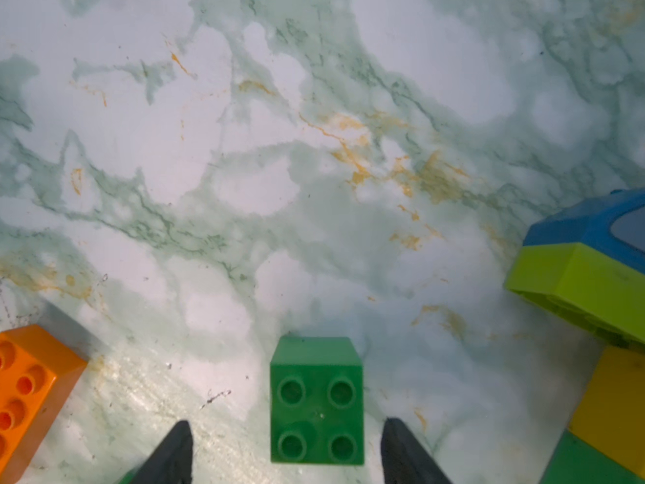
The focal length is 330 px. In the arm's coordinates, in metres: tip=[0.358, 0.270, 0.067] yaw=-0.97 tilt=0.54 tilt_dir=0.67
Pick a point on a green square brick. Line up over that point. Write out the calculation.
Green square brick: pixel (316, 401)
Spot straight below the gripper: (282, 413)
Offset right in the image: about 0.012 m
Offset up in the image: about 0.005 m
Image right, in the arm's axes = (cos(yaw), sin(yaw)) = (cos(-0.97), sin(-0.97)) = (0.565, -0.825)
Image up, in the arm's axes = (-sin(yaw), cos(yaw)) = (0.825, 0.565)
Move = offset right * image right + offset up * image up = 0.012 * (0.565, -0.825) + 0.005 * (0.825, 0.565) = (0.011, -0.007) m
Goal = tip + move = (0.358, 0.270) + (0.011, -0.007) = (0.369, 0.263) m
Length of the move = sqrt(0.011^2 + (-0.007)^2) = 0.013 m
Lined up before moving (within 0.02 m)? 0.013 < 0.02, so yes
